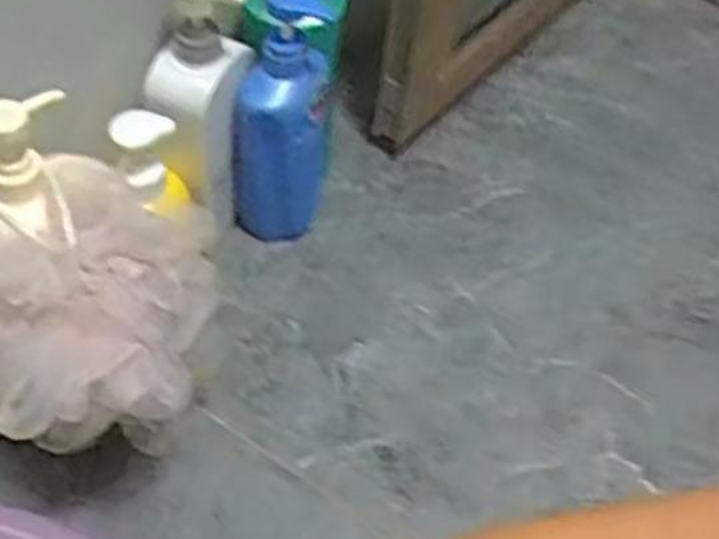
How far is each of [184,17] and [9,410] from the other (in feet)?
1.150

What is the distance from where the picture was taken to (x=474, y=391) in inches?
33.03

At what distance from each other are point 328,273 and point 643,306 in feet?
0.933

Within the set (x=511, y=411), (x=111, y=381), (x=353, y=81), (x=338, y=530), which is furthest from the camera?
(x=353, y=81)

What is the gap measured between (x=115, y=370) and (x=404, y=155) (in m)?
0.510

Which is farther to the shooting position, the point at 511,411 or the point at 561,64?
the point at 561,64

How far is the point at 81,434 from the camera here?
625mm

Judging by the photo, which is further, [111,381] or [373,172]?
[373,172]

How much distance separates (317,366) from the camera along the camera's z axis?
0.838 metres

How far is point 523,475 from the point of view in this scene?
793mm

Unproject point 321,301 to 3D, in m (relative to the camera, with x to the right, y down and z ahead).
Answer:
(-0.034, 0.028, 0.881)

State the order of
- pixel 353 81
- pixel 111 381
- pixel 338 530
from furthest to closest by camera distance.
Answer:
pixel 353 81, pixel 338 530, pixel 111 381

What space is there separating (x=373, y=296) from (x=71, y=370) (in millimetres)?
360

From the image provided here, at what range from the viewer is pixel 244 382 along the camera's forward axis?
32.02 inches

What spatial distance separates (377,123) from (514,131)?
5.57 inches

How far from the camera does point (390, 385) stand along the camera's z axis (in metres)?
0.830

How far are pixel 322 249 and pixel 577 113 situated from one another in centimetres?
35.0

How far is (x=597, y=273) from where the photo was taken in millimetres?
929

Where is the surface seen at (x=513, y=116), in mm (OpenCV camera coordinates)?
(161, -161, 1043)

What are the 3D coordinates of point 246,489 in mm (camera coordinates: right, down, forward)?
(-87, 169, 761)

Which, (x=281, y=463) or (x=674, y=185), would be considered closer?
(x=281, y=463)

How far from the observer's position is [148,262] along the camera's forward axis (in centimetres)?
62.4

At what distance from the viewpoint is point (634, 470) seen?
80.6cm
